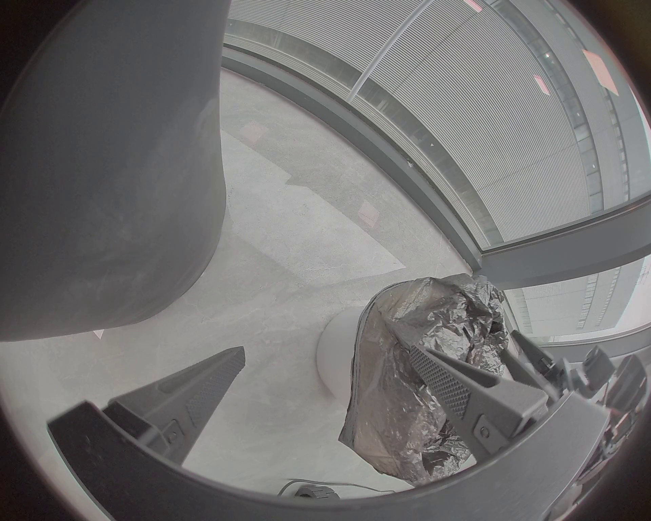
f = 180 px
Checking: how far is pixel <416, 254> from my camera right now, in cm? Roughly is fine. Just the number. 47
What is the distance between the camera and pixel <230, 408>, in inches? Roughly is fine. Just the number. 9
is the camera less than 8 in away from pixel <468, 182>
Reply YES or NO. NO
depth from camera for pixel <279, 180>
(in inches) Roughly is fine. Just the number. 13
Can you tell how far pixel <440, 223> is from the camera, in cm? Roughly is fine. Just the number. 53
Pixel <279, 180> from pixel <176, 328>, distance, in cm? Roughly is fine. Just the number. 33
